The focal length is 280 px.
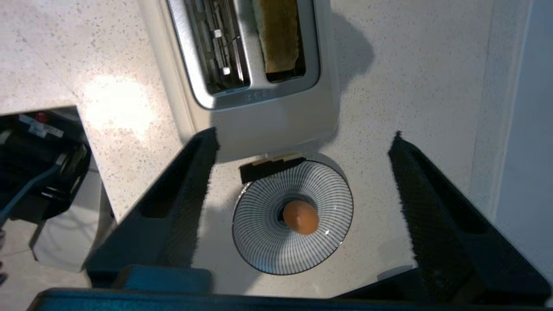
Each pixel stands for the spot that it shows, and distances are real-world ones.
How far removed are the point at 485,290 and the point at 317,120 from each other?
15.3 centimetres

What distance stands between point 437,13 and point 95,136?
18.87 inches

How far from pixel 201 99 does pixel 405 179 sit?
13.2 cm

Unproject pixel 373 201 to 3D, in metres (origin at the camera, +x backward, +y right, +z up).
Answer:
(-0.464, 0.159, -0.075)

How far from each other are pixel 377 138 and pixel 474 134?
0.642ft

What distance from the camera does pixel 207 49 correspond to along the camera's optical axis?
177mm

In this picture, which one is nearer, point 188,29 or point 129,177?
point 188,29

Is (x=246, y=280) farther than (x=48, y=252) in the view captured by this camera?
No

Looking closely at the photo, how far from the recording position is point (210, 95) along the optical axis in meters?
0.184

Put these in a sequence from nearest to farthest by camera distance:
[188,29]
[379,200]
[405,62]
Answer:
[188,29] < [405,62] < [379,200]

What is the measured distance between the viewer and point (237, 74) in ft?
0.623

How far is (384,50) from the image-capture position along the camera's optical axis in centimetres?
39.0

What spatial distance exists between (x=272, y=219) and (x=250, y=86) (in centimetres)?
25.5

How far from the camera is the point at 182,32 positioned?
16.8cm

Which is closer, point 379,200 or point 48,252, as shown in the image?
point 379,200

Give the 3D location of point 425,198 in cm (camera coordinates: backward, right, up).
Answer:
(-9.4, 5.0, -1.4)

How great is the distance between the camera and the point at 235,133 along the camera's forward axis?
19.5 cm

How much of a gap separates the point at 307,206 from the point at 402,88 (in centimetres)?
22.6

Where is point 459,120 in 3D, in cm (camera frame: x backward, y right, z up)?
(-46.3, 30.4, 5.9)

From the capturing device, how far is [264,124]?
0.197 meters

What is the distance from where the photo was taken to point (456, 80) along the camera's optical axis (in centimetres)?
43.6

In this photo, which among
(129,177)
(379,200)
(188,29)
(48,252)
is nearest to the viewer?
(188,29)

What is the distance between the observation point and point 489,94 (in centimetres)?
45.3
